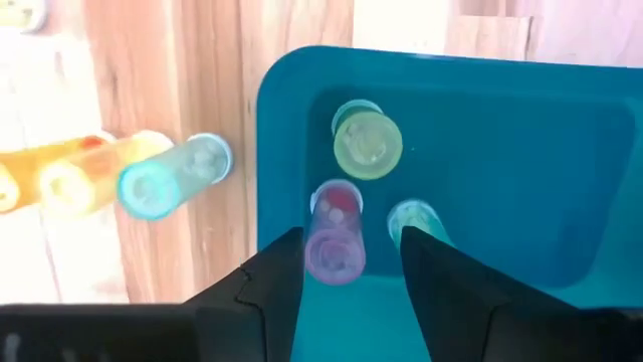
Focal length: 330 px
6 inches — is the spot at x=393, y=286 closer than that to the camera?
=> no
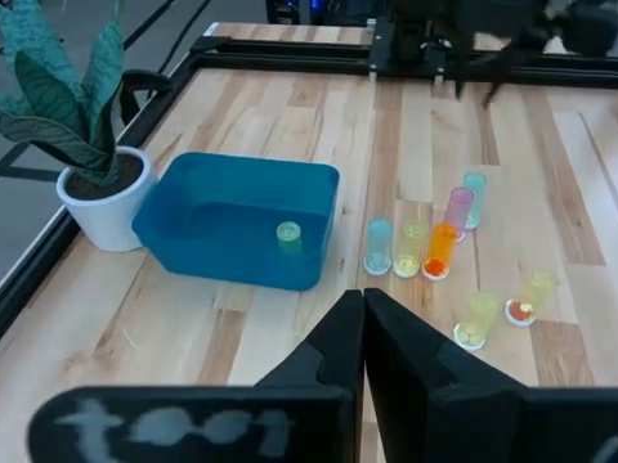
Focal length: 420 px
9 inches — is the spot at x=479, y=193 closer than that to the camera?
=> no
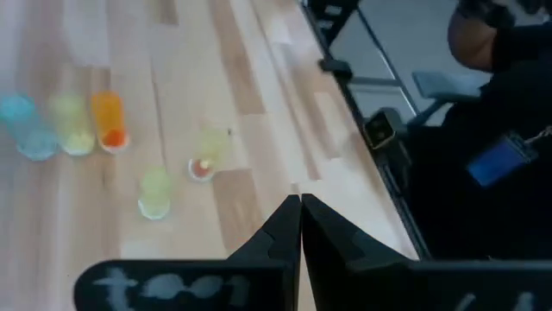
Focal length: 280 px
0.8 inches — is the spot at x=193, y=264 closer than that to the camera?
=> no
